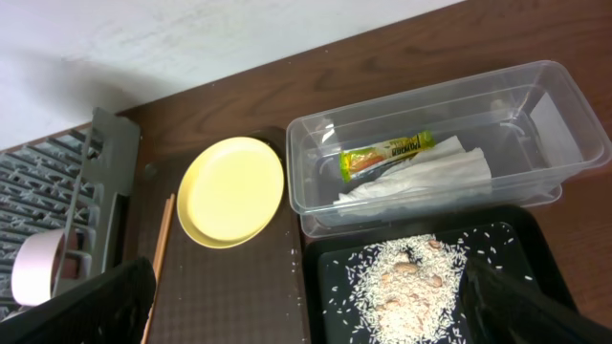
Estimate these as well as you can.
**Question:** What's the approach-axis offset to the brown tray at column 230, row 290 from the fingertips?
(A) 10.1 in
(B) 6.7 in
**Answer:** A

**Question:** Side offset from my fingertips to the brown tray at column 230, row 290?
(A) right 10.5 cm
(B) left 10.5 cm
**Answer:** B

